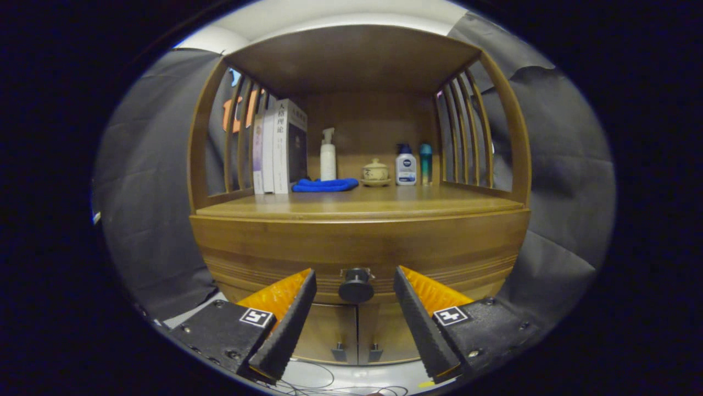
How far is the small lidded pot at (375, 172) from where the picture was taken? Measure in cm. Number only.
45.0
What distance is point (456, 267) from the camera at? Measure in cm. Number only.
19.2
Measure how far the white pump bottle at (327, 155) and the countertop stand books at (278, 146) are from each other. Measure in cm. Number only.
14.7
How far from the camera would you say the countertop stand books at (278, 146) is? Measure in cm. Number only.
36.1
